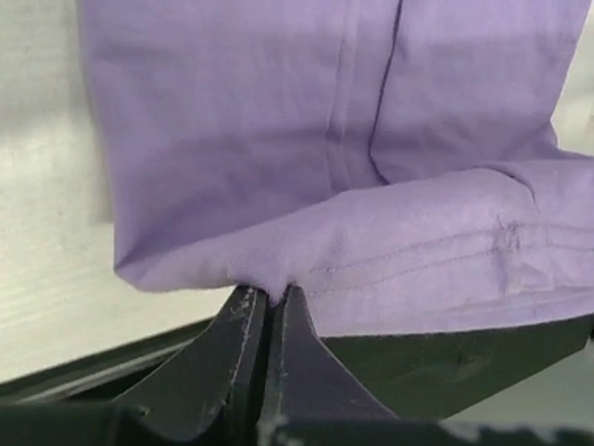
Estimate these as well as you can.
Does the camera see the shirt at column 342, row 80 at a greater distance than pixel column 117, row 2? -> Yes
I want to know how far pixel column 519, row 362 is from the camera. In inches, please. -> 17.7 inches
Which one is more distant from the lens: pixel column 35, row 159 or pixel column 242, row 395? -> Pixel column 35, row 159
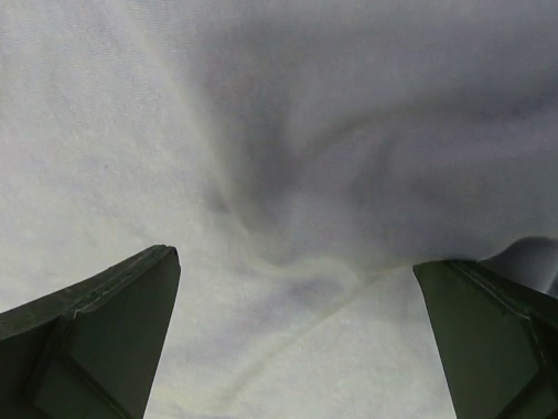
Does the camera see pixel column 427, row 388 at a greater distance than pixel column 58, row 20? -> Yes
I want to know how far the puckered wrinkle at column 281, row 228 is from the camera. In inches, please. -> 6.1 inches
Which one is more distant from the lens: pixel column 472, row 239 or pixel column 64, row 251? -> Pixel column 64, row 251
